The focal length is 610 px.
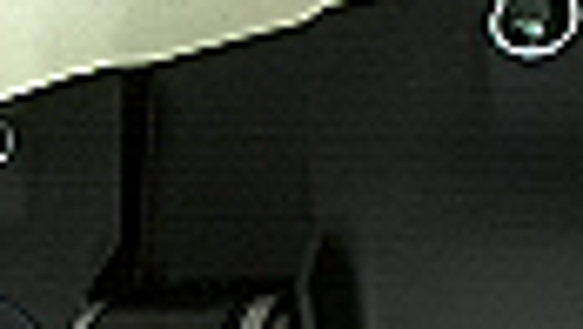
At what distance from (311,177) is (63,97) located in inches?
12.08

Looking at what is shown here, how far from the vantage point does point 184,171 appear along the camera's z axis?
23.63 inches

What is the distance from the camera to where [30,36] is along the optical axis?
1006 mm

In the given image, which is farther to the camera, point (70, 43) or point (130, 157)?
point (70, 43)

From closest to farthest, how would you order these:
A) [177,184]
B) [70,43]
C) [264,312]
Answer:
[264,312]
[177,184]
[70,43]

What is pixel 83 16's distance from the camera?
0.97 m

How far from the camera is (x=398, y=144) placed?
486 millimetres

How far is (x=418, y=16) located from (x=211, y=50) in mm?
226

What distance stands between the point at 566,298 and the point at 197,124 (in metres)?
0.35

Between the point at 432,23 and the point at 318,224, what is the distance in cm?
18.0

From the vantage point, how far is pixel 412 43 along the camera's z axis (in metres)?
0.50

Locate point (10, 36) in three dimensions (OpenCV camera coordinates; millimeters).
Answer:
(-503, -230, 1025)

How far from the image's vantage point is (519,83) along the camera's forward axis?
472 mm

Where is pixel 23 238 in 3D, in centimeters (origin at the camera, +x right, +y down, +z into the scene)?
(-28.9, 8.0, 62.1)

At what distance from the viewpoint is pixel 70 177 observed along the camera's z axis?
23.96 inches

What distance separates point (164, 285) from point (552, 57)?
0.37m

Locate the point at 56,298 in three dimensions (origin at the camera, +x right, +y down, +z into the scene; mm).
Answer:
(-237, 137, 589)

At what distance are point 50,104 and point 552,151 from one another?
18.95 inches

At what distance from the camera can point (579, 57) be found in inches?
18.23

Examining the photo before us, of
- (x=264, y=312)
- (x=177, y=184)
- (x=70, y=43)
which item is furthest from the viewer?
(x=70, y=43)

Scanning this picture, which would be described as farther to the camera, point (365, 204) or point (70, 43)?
point (70, 43)

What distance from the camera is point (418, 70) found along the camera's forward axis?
49.2 cm

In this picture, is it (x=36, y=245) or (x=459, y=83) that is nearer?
(x=459, y=83)
